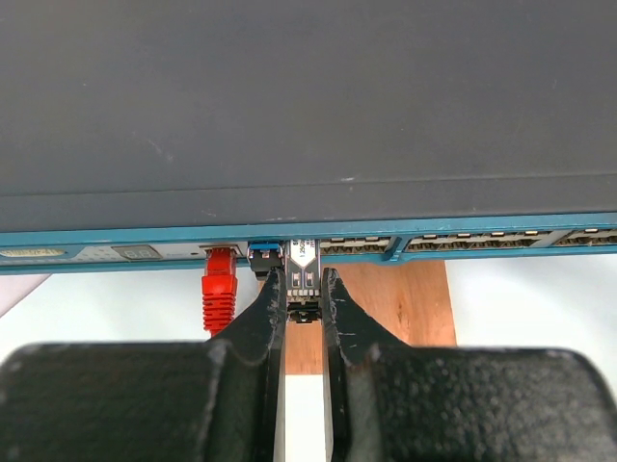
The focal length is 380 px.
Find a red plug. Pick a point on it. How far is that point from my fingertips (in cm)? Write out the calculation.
Where the fingertips would meet: pixel (307, 278), depth: about 14.9 cm
Red plug: pixel (219, 290), depth: about 15.3 cm
Forward = object depth - fingertip depth = 15.3 - 14.9 = 0.4 cm
Right of the fingertips: about -3.6 cm
Down from the fingertips: about 0.5 cm
Distance = sqrt(forward^2 + right^2 + down^2) = sqrt(0.4^2 + (-3.6)^2 + 0.5^2) = 3.7 cm
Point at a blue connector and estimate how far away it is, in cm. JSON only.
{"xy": [262, 254], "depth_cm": 14.6}
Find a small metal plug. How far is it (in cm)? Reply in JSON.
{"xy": [304, 274], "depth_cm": 14.1}
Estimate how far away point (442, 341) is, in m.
0.41
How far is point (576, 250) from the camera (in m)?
0.17
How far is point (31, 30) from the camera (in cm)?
18.0
